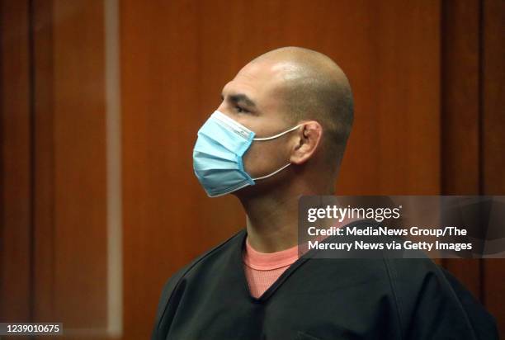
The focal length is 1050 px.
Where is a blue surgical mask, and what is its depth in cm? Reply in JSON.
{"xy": [225, 155], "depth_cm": 162.8}
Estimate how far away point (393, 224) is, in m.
1.57
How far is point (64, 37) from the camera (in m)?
1.91
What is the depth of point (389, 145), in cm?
178.5
